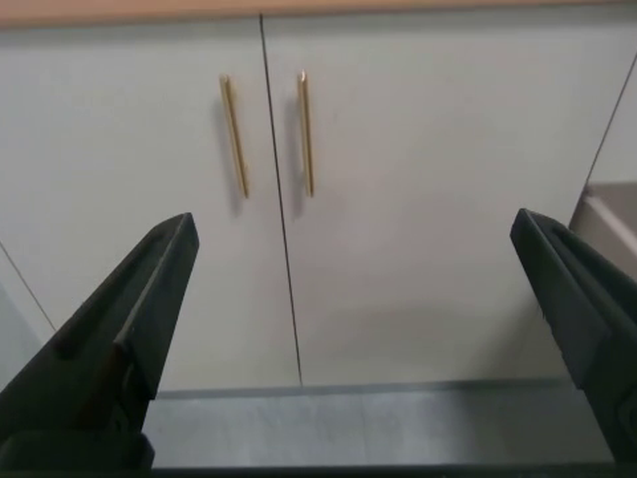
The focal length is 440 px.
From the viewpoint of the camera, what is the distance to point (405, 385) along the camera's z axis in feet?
2.94

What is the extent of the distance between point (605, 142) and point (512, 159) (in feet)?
0.38

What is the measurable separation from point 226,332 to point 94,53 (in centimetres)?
44.2

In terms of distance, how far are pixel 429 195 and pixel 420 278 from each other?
14.9 centimetres

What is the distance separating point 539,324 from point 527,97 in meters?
0.43

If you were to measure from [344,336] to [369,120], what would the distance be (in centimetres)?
38.4

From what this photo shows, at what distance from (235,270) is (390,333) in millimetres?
292

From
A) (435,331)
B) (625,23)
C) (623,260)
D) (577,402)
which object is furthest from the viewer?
(577,402)

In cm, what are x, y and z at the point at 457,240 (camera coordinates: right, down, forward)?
(19.7, 0.3, 60.7)

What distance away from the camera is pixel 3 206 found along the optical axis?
0.54 metres

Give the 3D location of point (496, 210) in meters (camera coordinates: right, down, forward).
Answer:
(0.242, -0.039, 0.577)

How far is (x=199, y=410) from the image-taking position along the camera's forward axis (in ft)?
2.90

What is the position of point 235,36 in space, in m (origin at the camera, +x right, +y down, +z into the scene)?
(-0.081, -0.199, 0.424)

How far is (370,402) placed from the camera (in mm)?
885

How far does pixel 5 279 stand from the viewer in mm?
612

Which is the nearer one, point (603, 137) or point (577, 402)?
point (603, 137)

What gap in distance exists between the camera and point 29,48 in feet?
1.39

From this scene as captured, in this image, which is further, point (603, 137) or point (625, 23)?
point (603, 137)

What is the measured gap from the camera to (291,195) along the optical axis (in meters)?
0.55

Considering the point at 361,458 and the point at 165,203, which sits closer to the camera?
the point at 165,203

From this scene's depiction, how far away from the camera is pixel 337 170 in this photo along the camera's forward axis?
52.7 cm

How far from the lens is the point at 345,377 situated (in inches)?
31.71

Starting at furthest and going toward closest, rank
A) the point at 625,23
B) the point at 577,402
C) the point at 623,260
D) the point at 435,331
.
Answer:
the point at 577,402 > the point at 435,331 > the point at 623,260 > the point at 625,23
